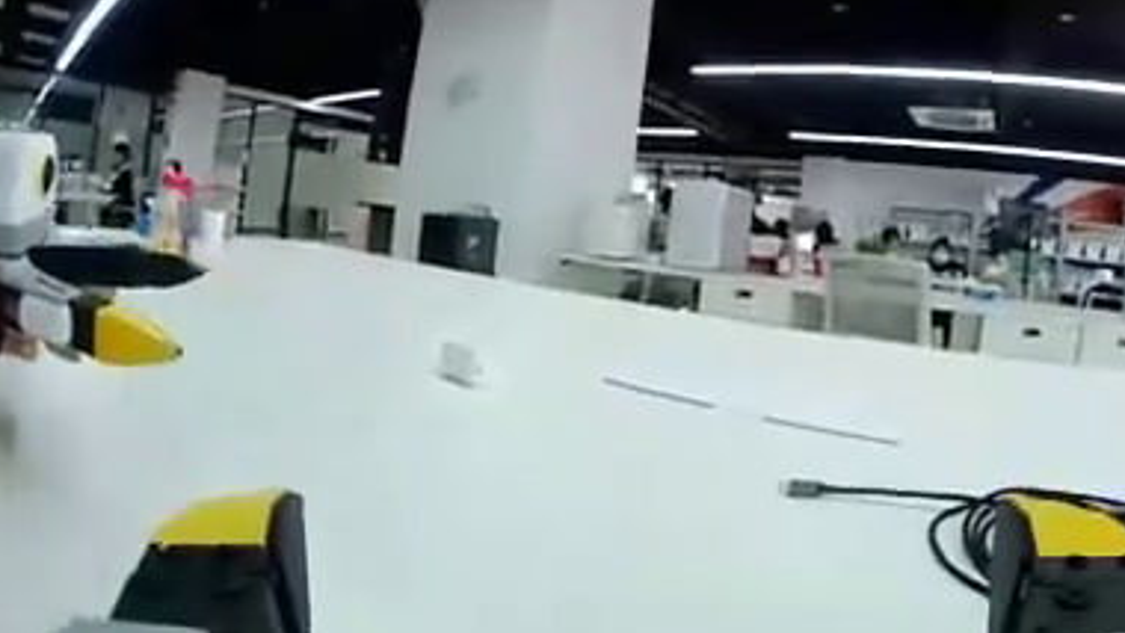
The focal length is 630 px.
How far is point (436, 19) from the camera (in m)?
3.741
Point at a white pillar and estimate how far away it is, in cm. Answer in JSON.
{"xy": [537, 25], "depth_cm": 337.6}
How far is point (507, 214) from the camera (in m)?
3.368
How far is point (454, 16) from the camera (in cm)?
366.5
